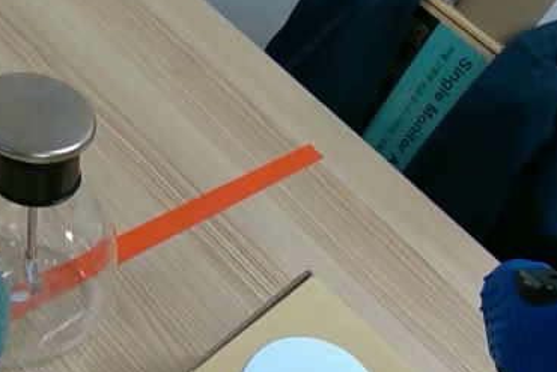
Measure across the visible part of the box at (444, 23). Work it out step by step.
Actual size ≈ 8.9 cm
Edges: (421, 2), (488, 62)
Size in the image = √((488 − 421)² + (62 − 2)²) = 90 px
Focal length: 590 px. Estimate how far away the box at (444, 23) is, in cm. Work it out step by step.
Distance = focal length × actual size ÷ size in the image = 590 × 8.9 ÷ 90 = 58.3 cm
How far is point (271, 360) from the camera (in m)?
0.275
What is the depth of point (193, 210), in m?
0.453
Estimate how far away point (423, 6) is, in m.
0.578
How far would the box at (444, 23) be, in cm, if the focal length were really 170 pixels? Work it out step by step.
Distance = focal length × actual size ÷ size in the image = 170 × 8.9 ÷ 90 = 16.8 cm
